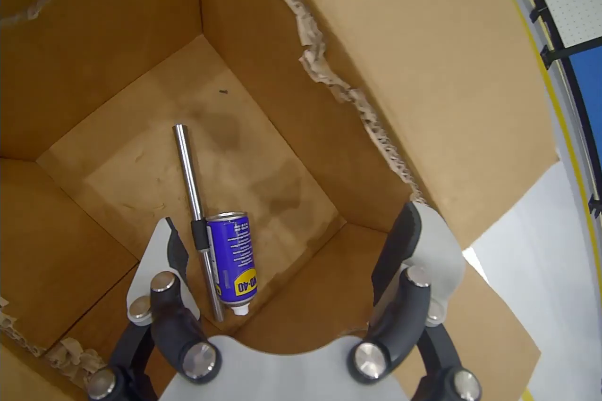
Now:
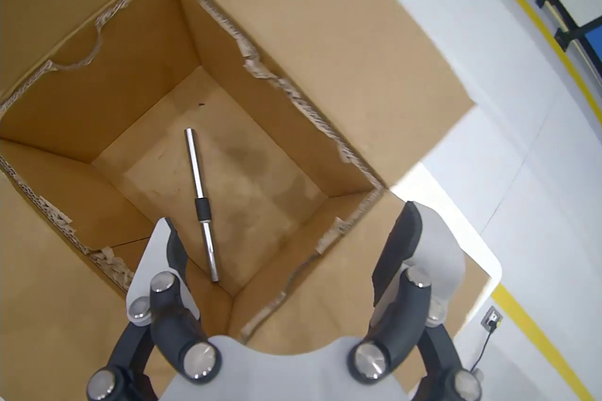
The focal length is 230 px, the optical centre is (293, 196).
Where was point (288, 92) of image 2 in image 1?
[361, 111]
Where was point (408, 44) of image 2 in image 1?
[514, 72]
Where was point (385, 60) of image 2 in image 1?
[489, 87]
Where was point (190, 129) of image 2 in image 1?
[181, 125]
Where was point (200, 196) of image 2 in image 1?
[197, 218]
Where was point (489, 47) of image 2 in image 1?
hidden
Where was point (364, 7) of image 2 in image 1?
[476, 8]
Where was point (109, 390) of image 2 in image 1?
on the gripper
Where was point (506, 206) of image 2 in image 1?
hidden
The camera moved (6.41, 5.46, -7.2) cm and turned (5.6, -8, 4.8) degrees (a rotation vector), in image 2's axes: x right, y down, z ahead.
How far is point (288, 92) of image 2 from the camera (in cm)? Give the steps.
Same point in image 1: (361, 111)
Lens distortion: small
Without the rotation = (361, 111) rotated by (-5.6, 8, -4.8) degrees = (388, 125)
Disparity in x = 388 - 288 = 100 px
Pixels from centre = 388 - 293 = 95 px
Depth = (focal length * move right - pixels from centre * move ahead) / disparity = (230 * 6.41 - 95 * (-7.2)) / 100 = (1474.3 - (-684)) / 100 = 2158.3 / 100 = 21.6 cm
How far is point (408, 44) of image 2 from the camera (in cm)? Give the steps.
Same point in image 1: (514, 72)
Lens distortion: too large to triangulate
Estimated depth: about 20.8 cm
